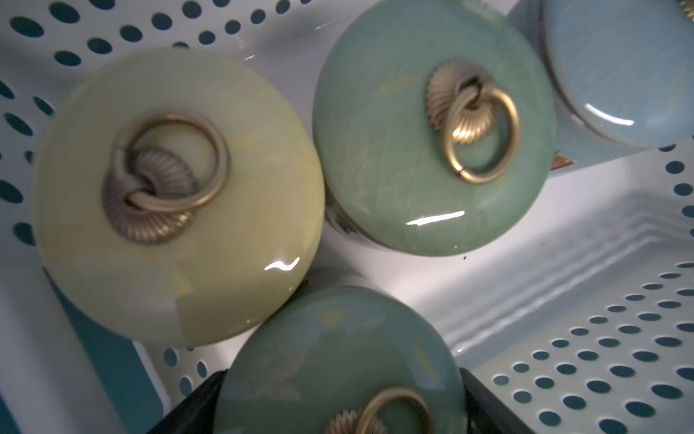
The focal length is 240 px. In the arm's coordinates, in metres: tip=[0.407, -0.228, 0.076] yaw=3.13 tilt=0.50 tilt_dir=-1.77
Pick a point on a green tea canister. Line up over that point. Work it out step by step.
Green tea canister: pixel (338, 361)
Spot straight below the gripper: (342, 372)
Error right in the image ~ -0.004 m
Error up in the image ~ 0.018 m
Image right, in the arm's axes = (cos(yaw), sin(yaw)) = (cos(3.13), sin(3.13)) = (-1.000, 0.012)
Image up, in the arm's axes = (-sin(yaw), cos(yaw)) = (-0.012, -1.000)
Move = error right * image right + error up * image up = -0.004 * (-1.000, 0.012) + 0.018 * (-0.012, -1.000) = (0.004, -0.018) m
Goal = tip + move = (0.407, -0.228) + (0.004, -0.018) = (0.411, -0.246) m
Distance to move = sqrt(0.004**2 + (-0.018)**2) = 0.018 m
Lined up before the move (within 0.02 m)? 0.018 < 0.02, so yes
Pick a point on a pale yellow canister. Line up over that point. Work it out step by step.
Pale yellow canister: pixel (177, 195)
Spot straight below the gripper: (342, 372)
Error right in the image ~ -0.043 m
Error up in the image ~ 0.059 m
Image right, in the arm's axes = (cos(yaw), sin(yaw)) = (cos(3.13), sin(3.13)) = (-1.000, 0.012)
Image up, in the arm's axes = (-sin(yaw), cos(yaw)) = (-0.012, -1.000)
Move = error right * image right + error up * image up = -0.043 * (-1.000, 0.012) + 0.059 * (-0.012, -1.000) = (0.042, -0.060) m
Goal = tip + move = (0.407, -0.228) + (0.042, -0.060) = (0.449, -0.288) m
Distance to move = sqrt(0.042**2 + (-0.060)**2) = 0.073 m
Lined up before the move (within 0.02 m)? 0.073 >= 0.02, so no
